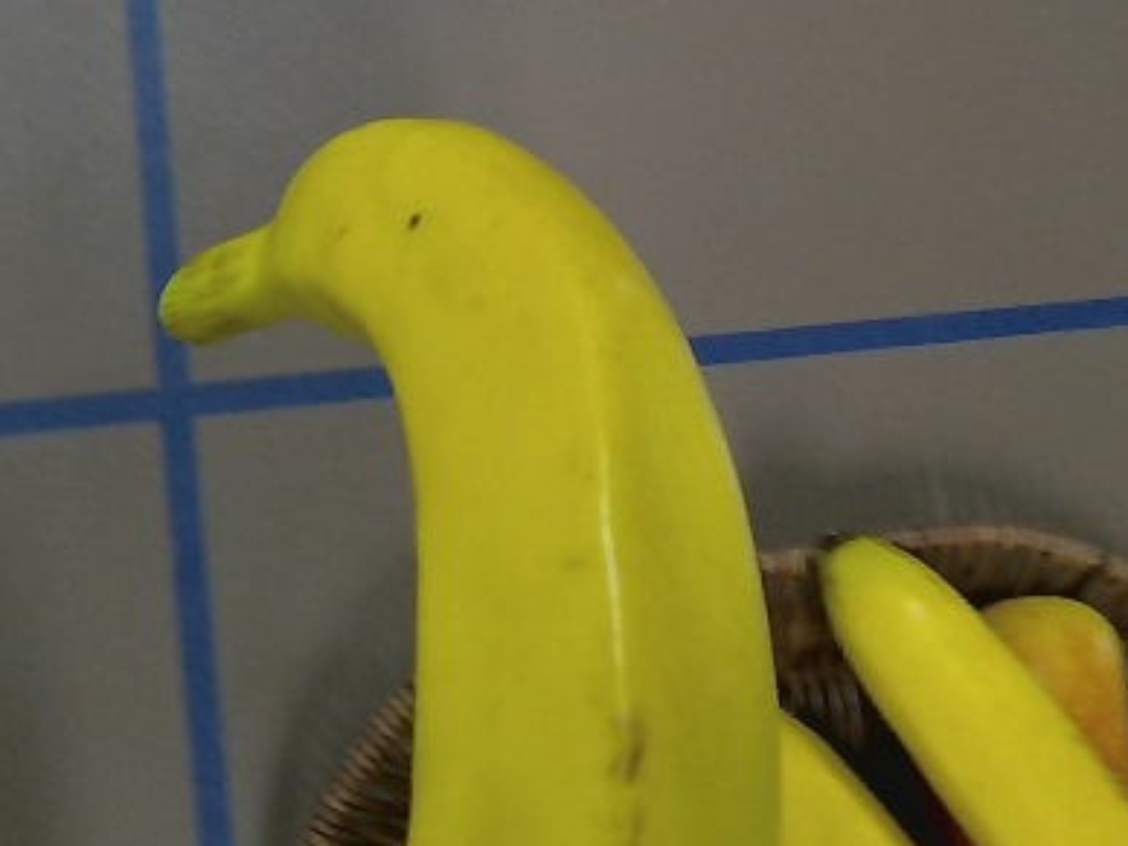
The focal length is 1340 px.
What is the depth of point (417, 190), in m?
0.138
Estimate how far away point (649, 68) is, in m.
0.465
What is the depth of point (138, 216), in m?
0.428
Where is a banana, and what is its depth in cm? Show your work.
Pixel: (1013, 766)
Endpoints: (959, 819), (1078, 730)
Size in pixels = √((1078 - 959)² + (819 - 730)²) = 149 px
Real size ≈ 3.4 cm
Depth = focal length × real size / size in pixels = 1340 × 3.4 / 149 = 30.6 cm
